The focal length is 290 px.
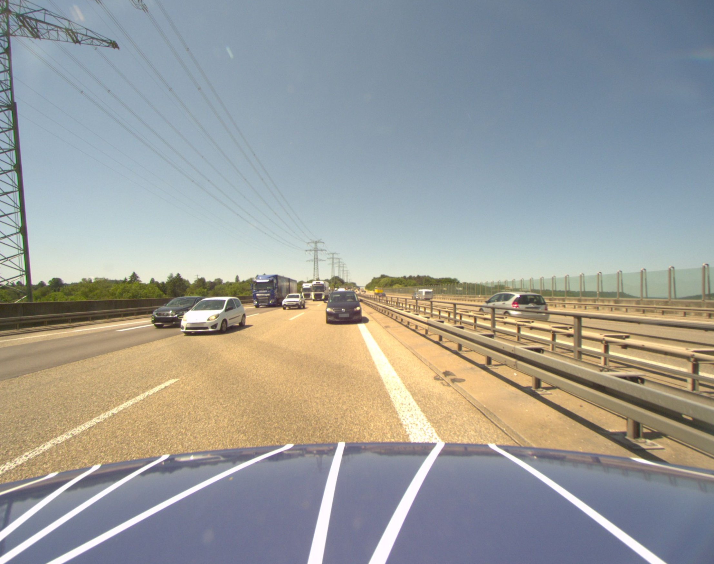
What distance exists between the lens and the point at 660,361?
4523 millimetres

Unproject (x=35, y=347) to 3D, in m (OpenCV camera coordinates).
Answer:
(-11.68, 2.35, 9.90)

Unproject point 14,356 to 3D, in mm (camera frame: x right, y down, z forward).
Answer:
(-10528, 2273, 8323)

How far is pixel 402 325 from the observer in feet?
42.1

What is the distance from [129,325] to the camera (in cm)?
1659

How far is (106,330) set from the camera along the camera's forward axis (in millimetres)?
14283

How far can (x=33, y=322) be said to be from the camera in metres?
13.6

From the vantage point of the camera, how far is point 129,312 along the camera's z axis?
20073 mm

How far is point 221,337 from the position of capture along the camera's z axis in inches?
445

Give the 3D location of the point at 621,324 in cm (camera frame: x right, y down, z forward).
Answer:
(769, 126, 898)

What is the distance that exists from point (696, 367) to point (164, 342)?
13.3 metres

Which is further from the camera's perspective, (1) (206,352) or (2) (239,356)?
(1) (206,352)

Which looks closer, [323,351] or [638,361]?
[638,361]

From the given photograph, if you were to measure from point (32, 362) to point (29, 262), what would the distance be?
138ft

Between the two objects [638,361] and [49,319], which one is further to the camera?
[49,319]

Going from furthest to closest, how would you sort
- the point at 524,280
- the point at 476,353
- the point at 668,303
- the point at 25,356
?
the point at 524,280, the point at 668,303, the point at 25,356, the point at 476,353

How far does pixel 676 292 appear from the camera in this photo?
22.6 m

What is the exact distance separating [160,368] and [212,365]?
115 cm

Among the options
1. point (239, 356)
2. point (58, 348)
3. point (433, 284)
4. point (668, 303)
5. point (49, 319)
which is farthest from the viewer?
point (433, 284)

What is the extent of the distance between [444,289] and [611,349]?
69227 millimetres

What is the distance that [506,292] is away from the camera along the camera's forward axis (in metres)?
44.5

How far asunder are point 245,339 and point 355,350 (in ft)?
15.5

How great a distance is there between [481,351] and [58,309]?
881 inches
